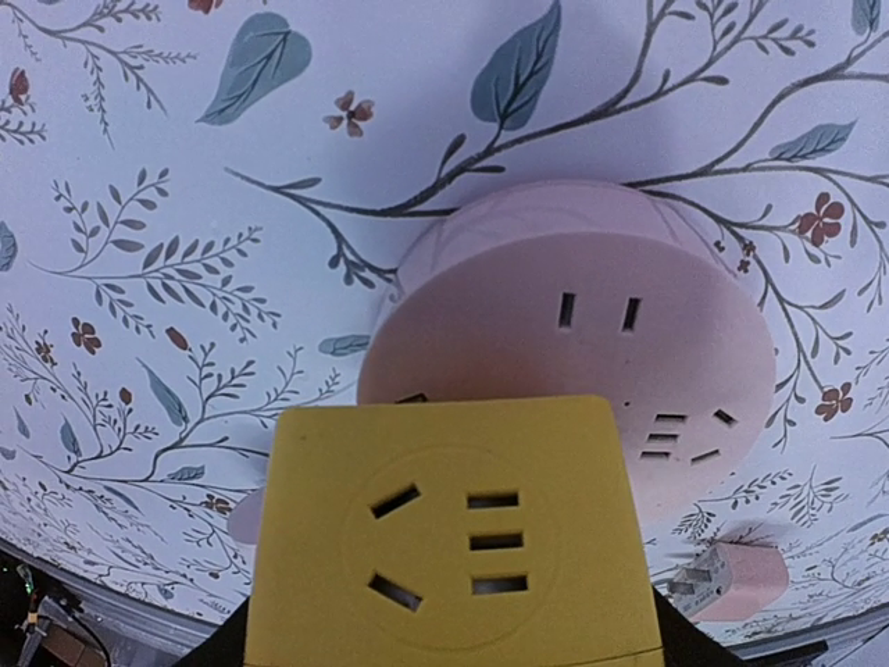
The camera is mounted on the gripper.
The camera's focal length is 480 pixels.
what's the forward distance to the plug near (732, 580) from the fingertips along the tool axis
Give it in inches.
1.4 in

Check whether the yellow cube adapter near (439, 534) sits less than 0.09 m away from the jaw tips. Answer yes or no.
yes

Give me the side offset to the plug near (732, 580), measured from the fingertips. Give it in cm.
right: 12.2 cm

